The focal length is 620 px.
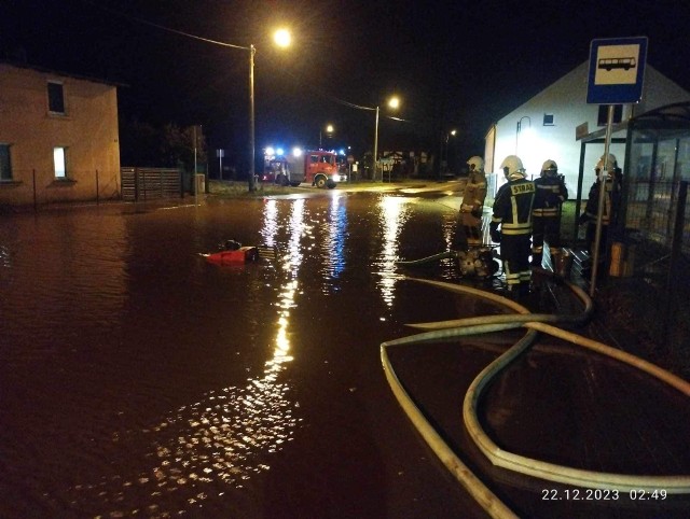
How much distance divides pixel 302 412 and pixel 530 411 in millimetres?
1694

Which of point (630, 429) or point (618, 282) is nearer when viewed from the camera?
point (630, 429)

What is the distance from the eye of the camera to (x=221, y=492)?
3457 mm

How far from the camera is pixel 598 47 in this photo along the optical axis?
7.29 m

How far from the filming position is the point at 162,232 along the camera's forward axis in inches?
614

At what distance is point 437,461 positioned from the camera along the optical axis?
3.83 m

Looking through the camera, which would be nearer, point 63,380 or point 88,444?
point 88,444

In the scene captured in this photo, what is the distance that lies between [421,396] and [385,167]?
2130 inches

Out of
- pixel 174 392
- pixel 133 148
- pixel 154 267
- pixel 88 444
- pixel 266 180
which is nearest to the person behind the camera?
pixel 88 444

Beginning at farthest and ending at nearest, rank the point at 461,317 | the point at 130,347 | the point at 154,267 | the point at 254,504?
the point at 154,267, the point at 461,317, the point at 130,347, the point at 254,504

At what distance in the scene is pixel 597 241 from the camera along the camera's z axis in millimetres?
7844

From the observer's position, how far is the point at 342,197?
1294 inches

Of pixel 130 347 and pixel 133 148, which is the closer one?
pixel 130 347

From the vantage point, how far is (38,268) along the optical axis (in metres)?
10.2

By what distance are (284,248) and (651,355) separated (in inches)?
325

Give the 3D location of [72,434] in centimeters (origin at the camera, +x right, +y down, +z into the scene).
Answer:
(-181, 116, 414)

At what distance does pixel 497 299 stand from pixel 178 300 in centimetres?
408

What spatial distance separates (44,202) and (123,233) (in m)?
11.3

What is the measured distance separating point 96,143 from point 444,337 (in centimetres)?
2444

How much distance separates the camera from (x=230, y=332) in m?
6.65

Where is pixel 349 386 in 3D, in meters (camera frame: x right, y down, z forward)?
(0.04, 1.04, 5.14)

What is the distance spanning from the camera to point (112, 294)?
27.4 ft

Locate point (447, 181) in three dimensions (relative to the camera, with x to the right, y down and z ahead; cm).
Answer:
(1079, -819, 6538)
